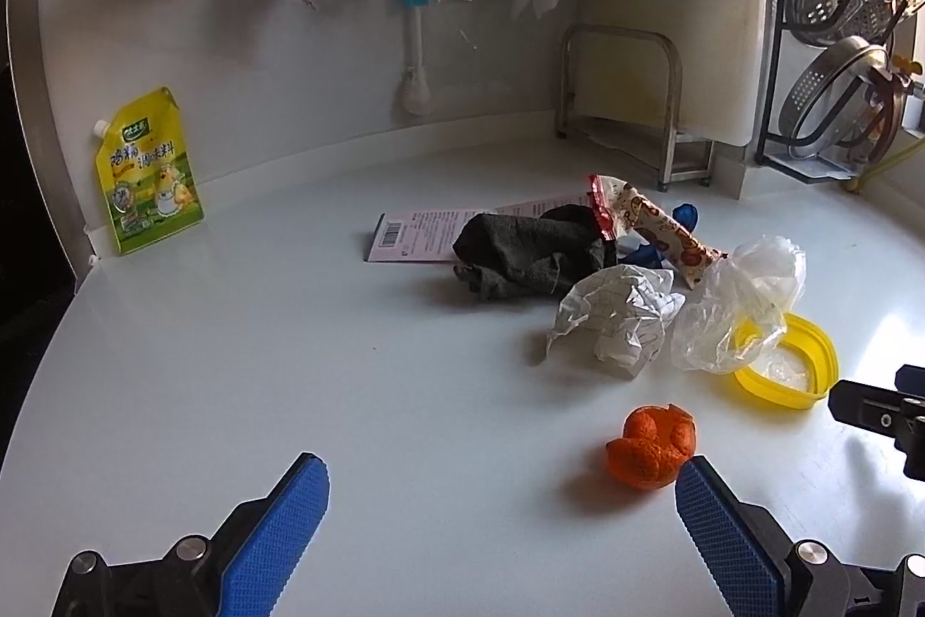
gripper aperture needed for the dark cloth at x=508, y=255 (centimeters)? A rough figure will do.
It's about 5 centimeters across.

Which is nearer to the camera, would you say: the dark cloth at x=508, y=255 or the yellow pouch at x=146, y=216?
The nearer one is the dark cloth.

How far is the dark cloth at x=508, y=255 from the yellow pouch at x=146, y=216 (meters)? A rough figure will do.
Around 0.45 meters.

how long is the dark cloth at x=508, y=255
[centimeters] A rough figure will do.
10 centimeters end to end.

